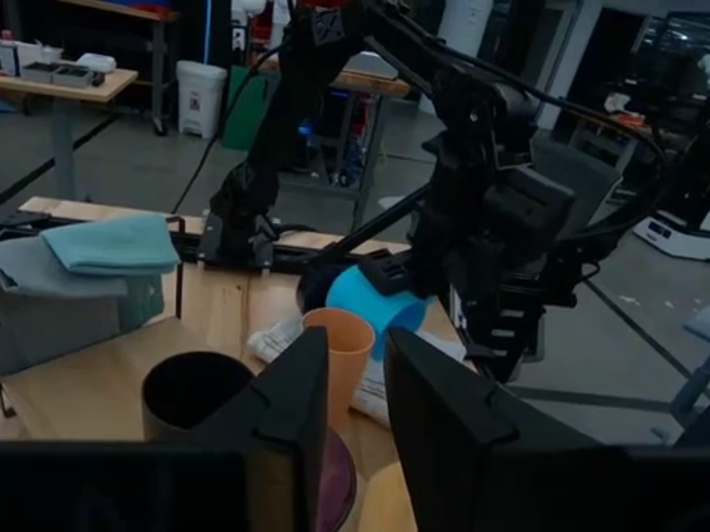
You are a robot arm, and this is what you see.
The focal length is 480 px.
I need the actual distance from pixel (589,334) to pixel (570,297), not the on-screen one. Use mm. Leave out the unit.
2020

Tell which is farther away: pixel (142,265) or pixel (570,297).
pixel (570,297)

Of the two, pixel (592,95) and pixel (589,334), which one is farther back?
pixel (592,95)

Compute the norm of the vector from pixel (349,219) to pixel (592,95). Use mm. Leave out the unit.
4132

